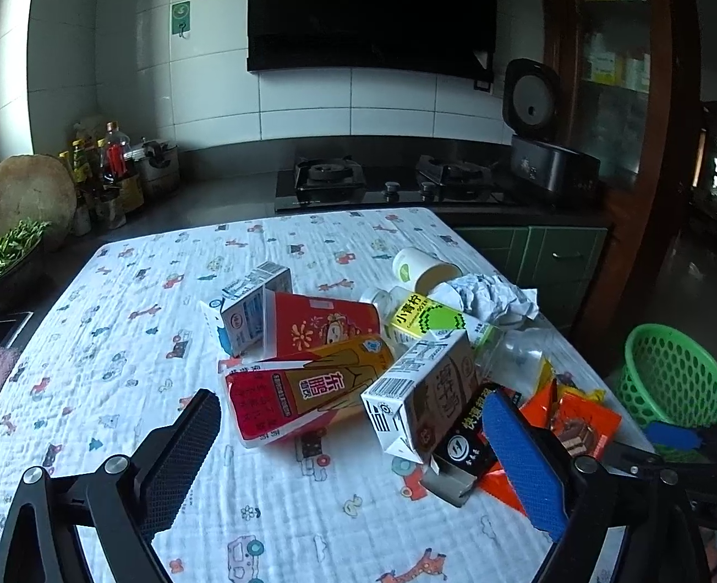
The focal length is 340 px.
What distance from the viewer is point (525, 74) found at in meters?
0.929

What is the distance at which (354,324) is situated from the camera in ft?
1.072

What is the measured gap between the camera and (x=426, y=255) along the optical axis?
44.6 cm

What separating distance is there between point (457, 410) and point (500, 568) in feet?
0.476

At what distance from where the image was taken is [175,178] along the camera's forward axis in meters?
0.976

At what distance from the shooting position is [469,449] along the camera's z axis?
24.5 centimetres

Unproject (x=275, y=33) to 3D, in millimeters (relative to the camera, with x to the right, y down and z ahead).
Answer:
(-262, -838, 844)

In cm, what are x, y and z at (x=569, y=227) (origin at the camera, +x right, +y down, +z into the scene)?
(66.6, -20.3, 91.3)

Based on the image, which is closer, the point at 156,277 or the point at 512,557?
the point at 512,557

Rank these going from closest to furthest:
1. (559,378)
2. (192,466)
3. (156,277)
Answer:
(192,466) < (559,378) < (156,277)

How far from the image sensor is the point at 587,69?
0.904 m

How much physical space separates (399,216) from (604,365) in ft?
4.094

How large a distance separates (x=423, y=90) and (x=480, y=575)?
1.354 meters

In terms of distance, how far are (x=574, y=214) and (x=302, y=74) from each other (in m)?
1.027

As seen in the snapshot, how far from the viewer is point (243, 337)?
0.358 meters

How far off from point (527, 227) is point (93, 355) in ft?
3.400

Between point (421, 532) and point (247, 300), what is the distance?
0.279 m

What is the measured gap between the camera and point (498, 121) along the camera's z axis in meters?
1.215

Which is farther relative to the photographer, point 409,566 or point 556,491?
point 409,566

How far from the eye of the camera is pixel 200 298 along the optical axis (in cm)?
45.4

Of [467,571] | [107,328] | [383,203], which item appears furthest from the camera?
[383,203]

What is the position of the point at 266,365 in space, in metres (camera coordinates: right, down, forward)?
(-0.070, 0.056, 0.249)

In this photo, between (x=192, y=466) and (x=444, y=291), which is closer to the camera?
(x=192, y=466)
